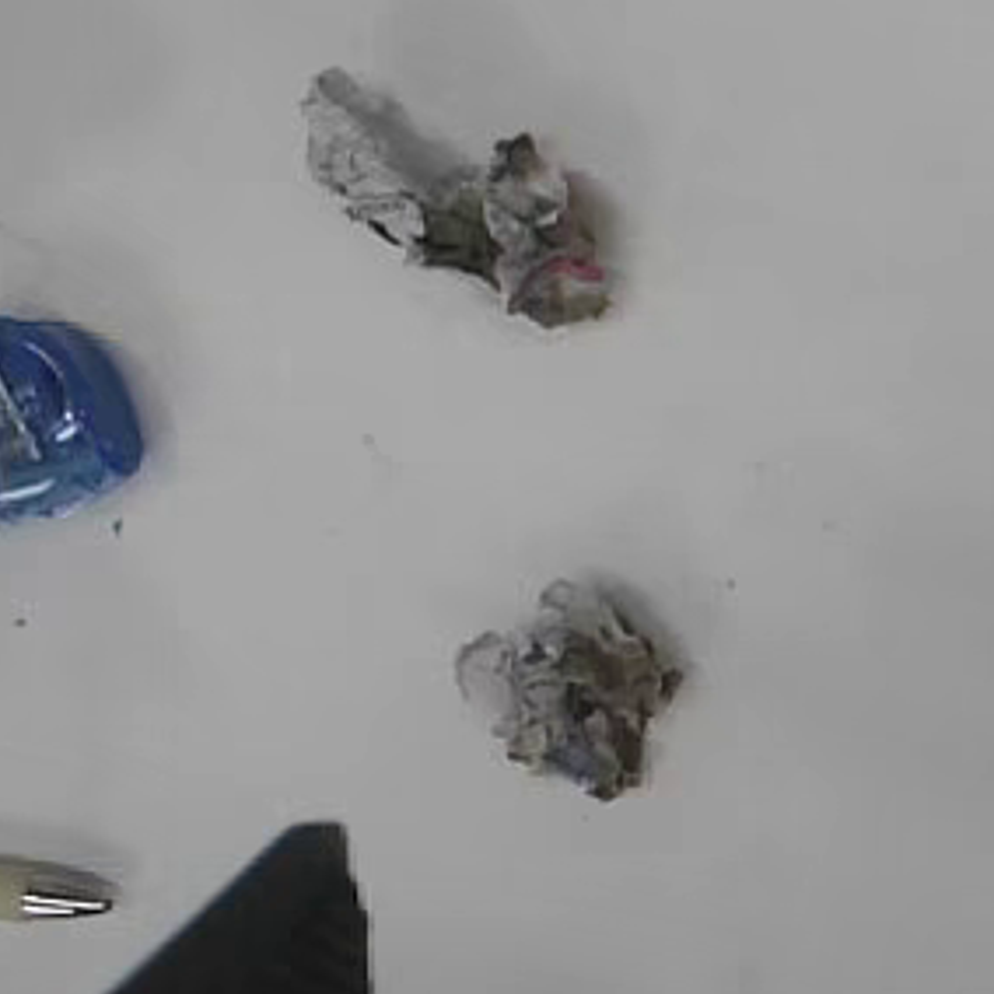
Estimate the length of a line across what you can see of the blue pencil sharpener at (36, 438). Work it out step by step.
Physical span ≈ 4.0 cm
Opposite edges: (1, 321), (59, 515)
Span in the image = sqrt((59 - 1)^2 + (515 - 321)^2) = 202 px
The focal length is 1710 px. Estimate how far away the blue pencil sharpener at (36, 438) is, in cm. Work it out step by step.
Depth = focal length * physical span / span in the image = 1710 * 4.0 / 202 = 33.9 cm
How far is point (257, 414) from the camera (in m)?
0.353
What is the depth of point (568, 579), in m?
0.344
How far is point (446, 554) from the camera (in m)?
0.349
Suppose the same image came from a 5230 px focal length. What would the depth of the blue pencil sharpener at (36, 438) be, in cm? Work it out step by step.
Depth = focal length * physical span / span in the image = 5230 * 4.0 / 202 = 103.6 cm
